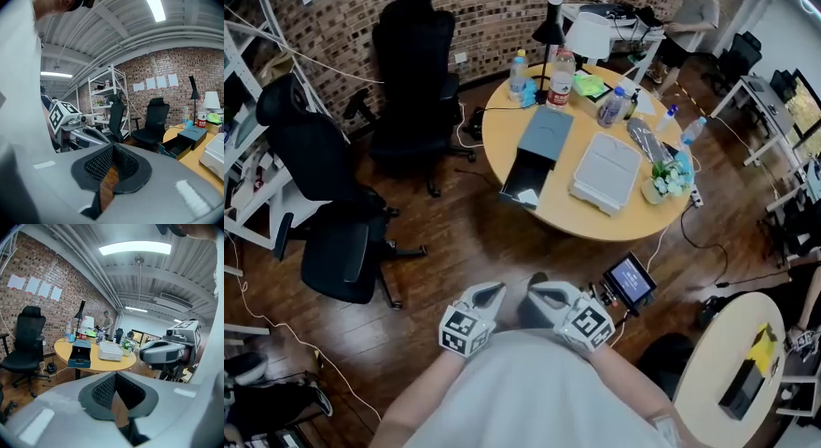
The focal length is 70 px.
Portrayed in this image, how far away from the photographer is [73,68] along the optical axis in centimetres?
233.4

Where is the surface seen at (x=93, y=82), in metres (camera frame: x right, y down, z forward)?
(-0.801, -1.221, 2.598)

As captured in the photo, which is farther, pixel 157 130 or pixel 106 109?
pixel 106 109

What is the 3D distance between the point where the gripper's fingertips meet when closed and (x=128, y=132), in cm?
193.2

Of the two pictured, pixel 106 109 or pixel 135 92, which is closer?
pixel 135 92

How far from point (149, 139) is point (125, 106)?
1.171m

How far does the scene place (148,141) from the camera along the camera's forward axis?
2.775 feet

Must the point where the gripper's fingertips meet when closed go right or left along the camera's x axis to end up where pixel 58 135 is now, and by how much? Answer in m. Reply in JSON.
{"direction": "left", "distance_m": 0.127}

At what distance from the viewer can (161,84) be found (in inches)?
48.69

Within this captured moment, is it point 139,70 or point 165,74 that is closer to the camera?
point 165,74

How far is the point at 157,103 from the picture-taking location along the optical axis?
1134mm

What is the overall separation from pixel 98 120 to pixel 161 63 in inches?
85.54

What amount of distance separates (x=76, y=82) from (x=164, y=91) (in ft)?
12.469

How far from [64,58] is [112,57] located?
4.938 ft

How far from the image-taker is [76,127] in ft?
0.525

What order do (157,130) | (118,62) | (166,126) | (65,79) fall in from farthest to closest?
(65,79) > (118,62) > (166,126) > (157,130)

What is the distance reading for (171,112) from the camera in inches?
47.03

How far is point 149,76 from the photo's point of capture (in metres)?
1.366

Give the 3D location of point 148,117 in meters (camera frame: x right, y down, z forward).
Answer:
(0.774, 0.118, 1.312)

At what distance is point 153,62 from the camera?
4.000 ft

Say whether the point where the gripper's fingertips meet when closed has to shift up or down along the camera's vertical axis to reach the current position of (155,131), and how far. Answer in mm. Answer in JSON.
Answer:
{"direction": "down", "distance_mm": 313}

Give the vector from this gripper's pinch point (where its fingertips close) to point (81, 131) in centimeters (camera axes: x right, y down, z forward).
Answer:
(-7.2, -0.4, 4.9)

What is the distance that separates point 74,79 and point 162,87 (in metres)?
3.330

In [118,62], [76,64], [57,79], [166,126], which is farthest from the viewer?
[57,79]

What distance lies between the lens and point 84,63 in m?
1.816

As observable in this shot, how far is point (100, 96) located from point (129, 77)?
1206 mm

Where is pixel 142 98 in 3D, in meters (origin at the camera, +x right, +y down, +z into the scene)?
(0.783, -0.340, 1.572)
